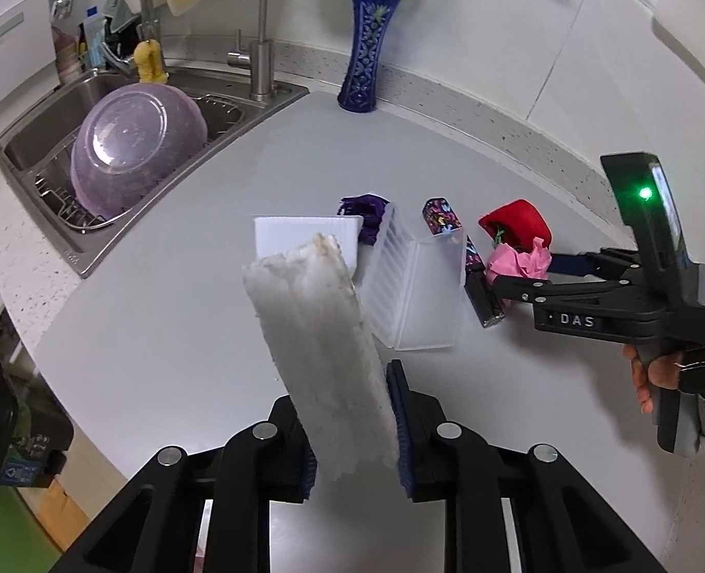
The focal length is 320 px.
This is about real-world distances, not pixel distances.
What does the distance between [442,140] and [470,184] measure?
0.294 feet

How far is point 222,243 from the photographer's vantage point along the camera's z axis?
9.84 inches

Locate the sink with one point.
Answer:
(33, 149)

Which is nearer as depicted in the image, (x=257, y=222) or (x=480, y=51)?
(x=257, y=222)

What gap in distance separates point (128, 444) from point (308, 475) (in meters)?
0.179

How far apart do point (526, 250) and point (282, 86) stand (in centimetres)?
40.9

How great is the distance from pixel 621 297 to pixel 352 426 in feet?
0.526

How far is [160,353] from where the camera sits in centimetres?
19.4

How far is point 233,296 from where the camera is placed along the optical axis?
0.227 m

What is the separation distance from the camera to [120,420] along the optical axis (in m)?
0.163

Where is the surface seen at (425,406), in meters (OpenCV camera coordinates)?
(0.021, 0.035, 0.086)

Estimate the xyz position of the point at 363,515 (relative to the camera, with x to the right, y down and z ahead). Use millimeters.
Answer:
(6, 143, 160)

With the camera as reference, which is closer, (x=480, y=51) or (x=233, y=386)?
(x=233, y=386)

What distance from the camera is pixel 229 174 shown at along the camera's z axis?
0.296 metres

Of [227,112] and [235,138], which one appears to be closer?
[235,138]

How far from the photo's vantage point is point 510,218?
26.4 cm

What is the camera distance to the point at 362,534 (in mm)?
154

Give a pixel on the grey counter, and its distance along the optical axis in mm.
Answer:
[172,304], 215 mm

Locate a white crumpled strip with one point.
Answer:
(317, 356)

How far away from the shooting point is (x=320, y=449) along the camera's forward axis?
0.246ft
